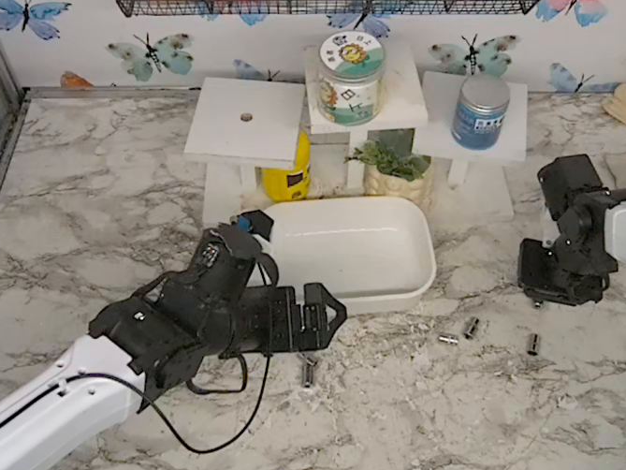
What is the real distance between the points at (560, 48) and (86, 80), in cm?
82.5
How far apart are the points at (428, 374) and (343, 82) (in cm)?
39.7
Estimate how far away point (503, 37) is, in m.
1.193
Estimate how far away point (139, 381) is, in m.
0.548
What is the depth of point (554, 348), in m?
0.937
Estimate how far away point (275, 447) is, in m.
0.858
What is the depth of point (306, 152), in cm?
100.7
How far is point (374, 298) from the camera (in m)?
0.933
